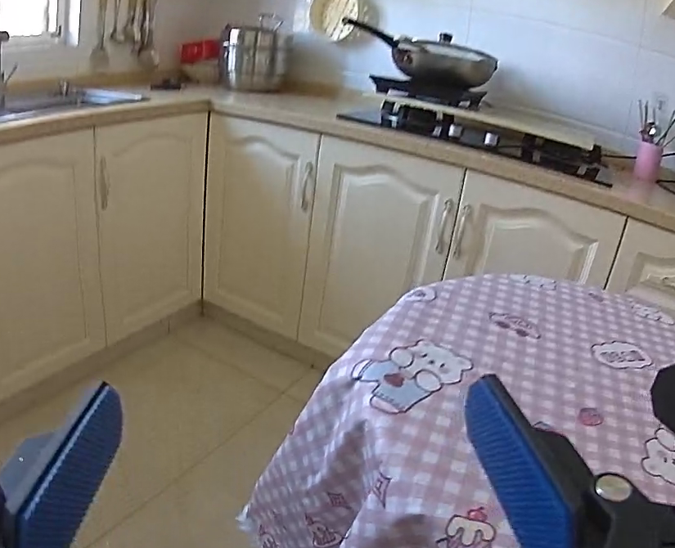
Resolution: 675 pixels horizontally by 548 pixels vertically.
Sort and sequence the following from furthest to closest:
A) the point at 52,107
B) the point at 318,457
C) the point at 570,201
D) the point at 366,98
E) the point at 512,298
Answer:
the point at 366,98 > the point at 52,107 > the point at 570,201 > the point at 512,298 > the point at 318,457

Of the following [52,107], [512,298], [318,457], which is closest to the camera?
[318,457]

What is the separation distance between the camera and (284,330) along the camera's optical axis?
162.4cm

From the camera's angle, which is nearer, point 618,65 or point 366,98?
point 618,65

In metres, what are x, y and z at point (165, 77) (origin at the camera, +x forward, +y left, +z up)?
(1.900, 0.706, 0.819)

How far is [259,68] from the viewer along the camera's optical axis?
171.5 centimetres

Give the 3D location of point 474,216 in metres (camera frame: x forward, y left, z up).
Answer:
(1.193, -0.334, 0.137)

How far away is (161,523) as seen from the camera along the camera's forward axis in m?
0.999

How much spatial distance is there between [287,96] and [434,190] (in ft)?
2.429

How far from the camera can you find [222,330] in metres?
1.742

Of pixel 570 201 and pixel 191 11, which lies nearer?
pixel 570 201

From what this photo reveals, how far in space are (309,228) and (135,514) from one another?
35.59 inches

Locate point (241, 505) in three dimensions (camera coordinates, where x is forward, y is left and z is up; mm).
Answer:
(1092, 216, -552)

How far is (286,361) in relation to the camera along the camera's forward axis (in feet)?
5.379

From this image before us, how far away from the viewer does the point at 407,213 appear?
50.46 inches

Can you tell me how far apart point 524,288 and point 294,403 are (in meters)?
0.936

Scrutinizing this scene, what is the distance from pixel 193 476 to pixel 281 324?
0.609 metres

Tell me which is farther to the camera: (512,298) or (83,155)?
(83,155)

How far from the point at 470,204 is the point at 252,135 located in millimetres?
664

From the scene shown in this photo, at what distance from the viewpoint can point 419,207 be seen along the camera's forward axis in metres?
1.259

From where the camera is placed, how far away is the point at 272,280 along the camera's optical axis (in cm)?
157.8

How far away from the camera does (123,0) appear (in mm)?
1605
